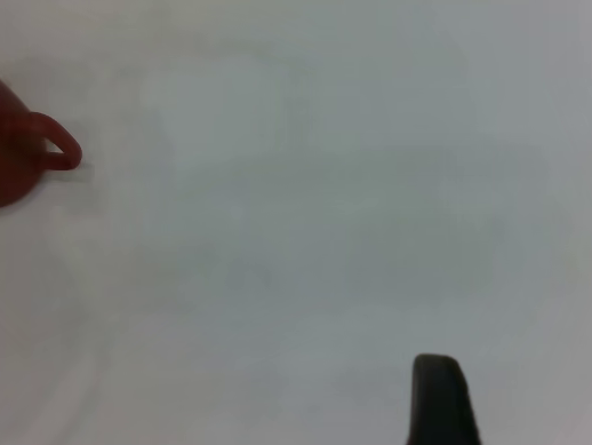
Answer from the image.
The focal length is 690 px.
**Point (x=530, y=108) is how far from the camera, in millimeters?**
566

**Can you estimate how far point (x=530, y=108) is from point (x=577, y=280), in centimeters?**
15.3

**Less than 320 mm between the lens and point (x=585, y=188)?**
No

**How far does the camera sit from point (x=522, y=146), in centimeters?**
55.0

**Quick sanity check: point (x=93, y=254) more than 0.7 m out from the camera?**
No

